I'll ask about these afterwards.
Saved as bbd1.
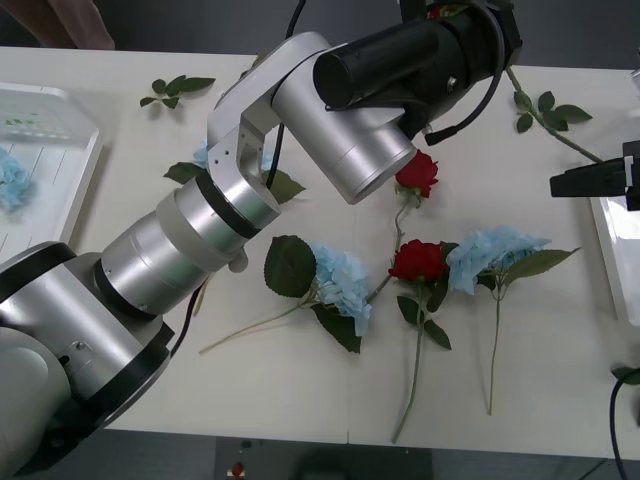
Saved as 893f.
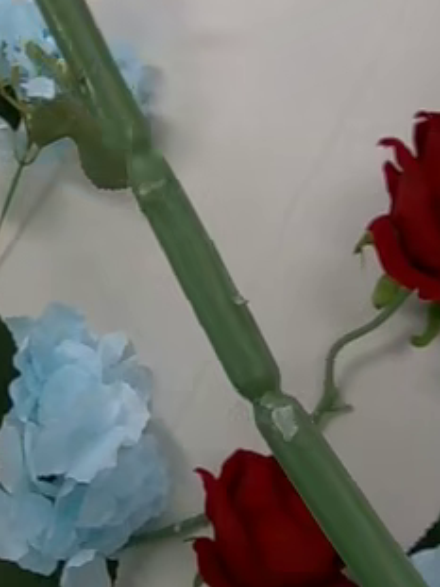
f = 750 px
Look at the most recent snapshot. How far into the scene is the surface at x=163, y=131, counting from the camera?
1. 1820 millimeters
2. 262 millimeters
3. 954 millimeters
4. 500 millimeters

4

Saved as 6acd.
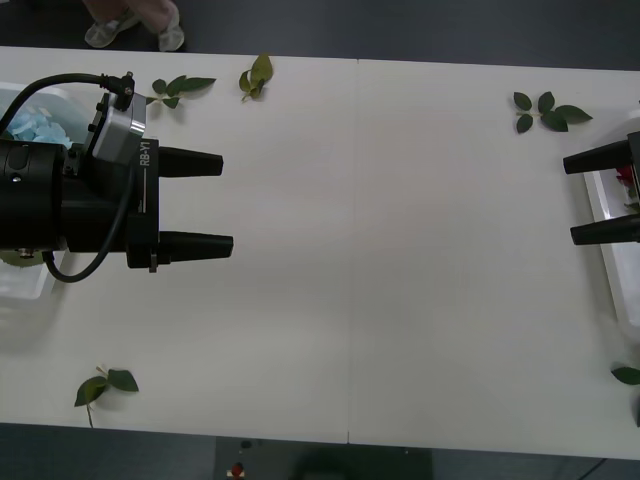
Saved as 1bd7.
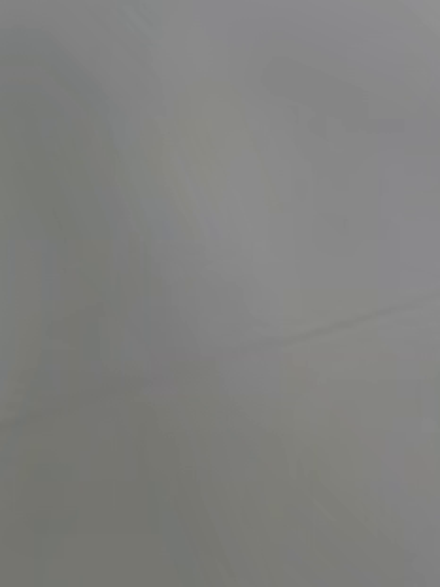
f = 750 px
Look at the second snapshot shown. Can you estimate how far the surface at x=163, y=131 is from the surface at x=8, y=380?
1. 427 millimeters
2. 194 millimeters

2

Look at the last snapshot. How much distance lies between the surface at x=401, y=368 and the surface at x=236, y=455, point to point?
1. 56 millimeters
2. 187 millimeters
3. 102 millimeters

3

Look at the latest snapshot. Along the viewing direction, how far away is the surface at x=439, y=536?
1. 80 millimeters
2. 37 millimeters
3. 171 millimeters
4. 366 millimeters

4

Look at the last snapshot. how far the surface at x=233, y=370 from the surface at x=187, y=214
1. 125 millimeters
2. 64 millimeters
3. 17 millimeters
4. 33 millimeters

1

